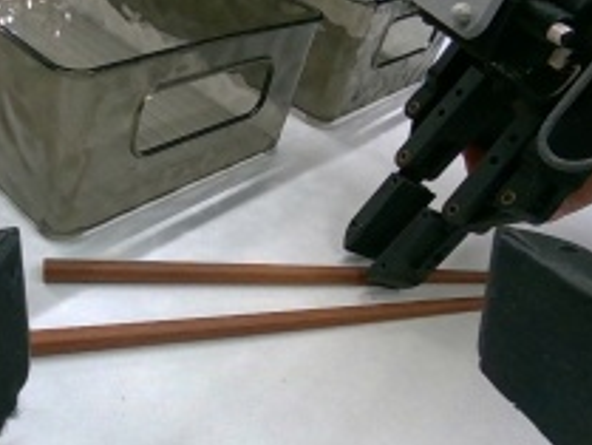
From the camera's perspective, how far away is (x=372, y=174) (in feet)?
1.155

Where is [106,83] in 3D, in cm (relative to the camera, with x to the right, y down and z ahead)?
(-6.5, -4.8, 20.4)

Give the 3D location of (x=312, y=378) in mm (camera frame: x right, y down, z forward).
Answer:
(5, 57, 227)

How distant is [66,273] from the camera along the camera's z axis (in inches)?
8.76

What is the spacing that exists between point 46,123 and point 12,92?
2.2 centimetres

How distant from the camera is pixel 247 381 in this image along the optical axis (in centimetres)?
21.6

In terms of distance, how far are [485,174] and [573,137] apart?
3.2 centimetres

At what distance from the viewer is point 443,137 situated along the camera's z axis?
0.267m

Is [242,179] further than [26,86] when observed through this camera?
Yes

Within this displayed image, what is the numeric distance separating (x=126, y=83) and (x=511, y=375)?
0.165 m

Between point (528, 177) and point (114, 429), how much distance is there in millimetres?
165

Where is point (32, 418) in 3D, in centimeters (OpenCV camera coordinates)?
(-8.0, 6.0, 17.8)

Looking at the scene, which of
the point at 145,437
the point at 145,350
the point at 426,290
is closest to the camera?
the point at 145,437

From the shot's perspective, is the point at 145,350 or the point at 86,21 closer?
the point at 145,350

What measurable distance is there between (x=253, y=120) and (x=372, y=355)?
127 mm

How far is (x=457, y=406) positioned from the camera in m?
0.238

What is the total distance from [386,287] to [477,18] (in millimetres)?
120

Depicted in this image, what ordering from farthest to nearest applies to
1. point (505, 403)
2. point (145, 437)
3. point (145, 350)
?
point (505, 403), point (145, 350), point (145, 437)

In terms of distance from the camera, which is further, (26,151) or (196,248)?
(196,248)

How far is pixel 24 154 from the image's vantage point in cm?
22.4

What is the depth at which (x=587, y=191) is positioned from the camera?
24.1 cm

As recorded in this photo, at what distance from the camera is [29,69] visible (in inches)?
7.88

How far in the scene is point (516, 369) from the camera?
3.71 inches
